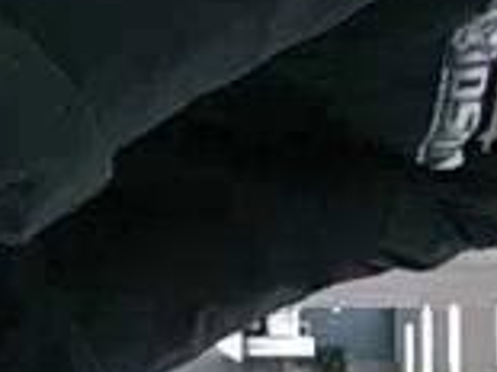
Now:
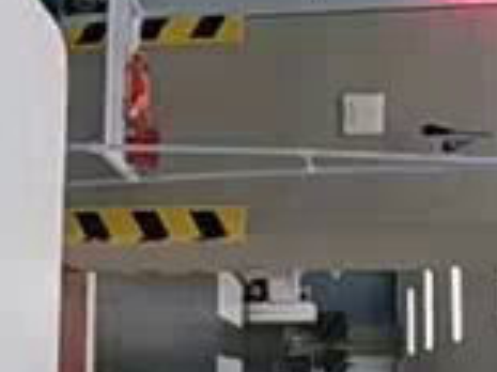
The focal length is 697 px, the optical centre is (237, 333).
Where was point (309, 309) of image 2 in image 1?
[308, 343]
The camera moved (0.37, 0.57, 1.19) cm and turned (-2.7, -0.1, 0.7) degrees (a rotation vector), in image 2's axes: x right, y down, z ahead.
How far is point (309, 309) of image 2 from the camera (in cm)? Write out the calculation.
In image 1: (308, 343)
Lens distortion: small
Without the rotation = (308, 343) rotated by (2.7, 0.1, -0.7) degrees = (309, 309)
Parallax in x = 309 - 309 = 0 px, too small to triangulate
Estimated depth ~ 934.7 cm
